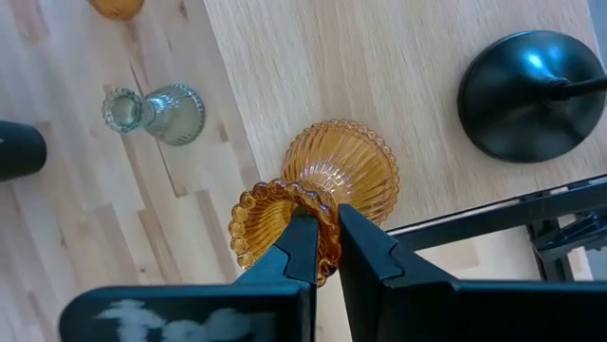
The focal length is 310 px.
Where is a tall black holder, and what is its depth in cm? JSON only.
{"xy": [534, 85], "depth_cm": 14.9}
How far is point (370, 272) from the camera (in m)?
0.067
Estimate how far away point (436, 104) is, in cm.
17.6
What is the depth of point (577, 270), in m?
0.296
